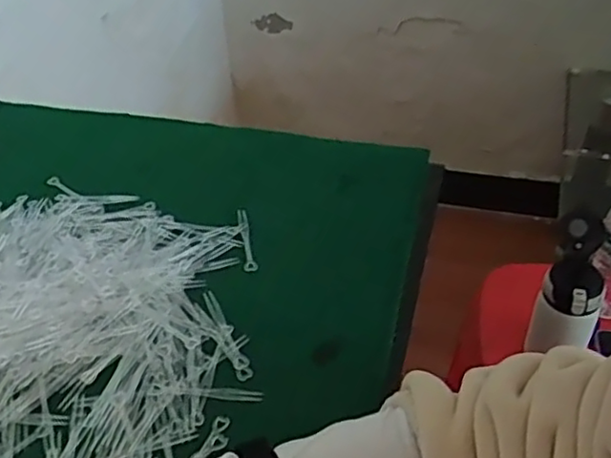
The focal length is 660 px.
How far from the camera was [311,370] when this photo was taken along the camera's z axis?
54.1cm

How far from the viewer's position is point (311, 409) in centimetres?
51.2

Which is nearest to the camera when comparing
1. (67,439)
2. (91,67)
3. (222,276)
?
(67,439)

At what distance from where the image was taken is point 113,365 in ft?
1.747

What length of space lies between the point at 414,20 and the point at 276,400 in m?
1.177

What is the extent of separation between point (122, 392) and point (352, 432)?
18.7 centimetres

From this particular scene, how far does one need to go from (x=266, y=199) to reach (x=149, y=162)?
0.144m

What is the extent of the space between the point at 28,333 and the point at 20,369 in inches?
1.18

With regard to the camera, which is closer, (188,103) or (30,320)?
(30,320)

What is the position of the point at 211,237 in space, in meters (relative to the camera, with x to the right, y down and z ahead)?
(-0.091, 0.008, 0.640)

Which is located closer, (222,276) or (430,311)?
(222,276)

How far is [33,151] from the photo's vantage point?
736 mm

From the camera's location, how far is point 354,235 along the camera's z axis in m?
0.643

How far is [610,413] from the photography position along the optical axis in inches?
12.72

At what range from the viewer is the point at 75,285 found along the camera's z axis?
0.572 m

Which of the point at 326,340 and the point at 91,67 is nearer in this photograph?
the point at 326,340

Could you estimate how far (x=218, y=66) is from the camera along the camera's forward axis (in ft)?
5.494

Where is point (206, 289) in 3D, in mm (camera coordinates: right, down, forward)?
(-86, 53, 582)

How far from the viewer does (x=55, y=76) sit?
1.331 metres

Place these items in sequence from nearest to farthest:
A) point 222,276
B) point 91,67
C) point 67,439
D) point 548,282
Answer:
point 67,439 < point 222,276 < point 548,282 < point 91,67

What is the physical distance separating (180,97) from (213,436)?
125.8 centimetres

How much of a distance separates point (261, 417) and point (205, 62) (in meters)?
1.281

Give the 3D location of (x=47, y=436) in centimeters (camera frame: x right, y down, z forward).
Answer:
(-19.1, 15.4, 49.2)
